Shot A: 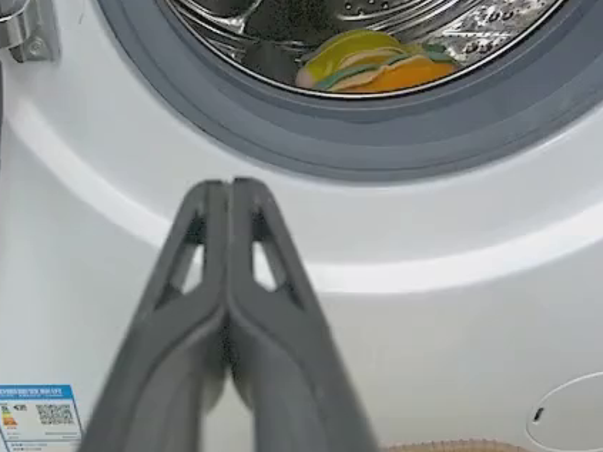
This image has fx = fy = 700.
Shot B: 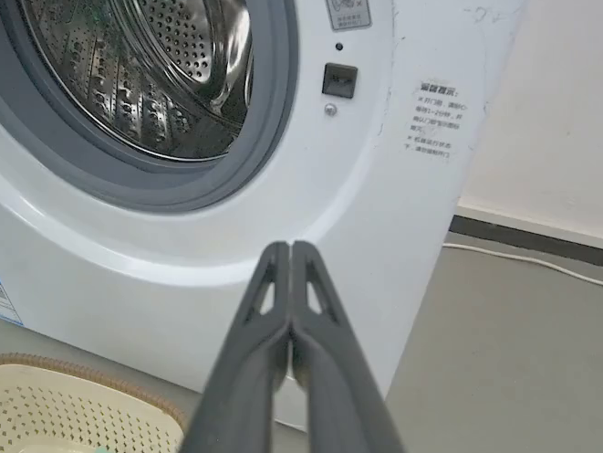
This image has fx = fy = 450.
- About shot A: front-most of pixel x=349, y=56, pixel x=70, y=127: Pixel x=70, y=127
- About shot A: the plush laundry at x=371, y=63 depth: 58 cm
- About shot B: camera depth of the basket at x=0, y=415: 51 cm
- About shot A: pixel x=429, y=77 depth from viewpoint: 54 cm
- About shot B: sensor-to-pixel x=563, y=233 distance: 87 cm
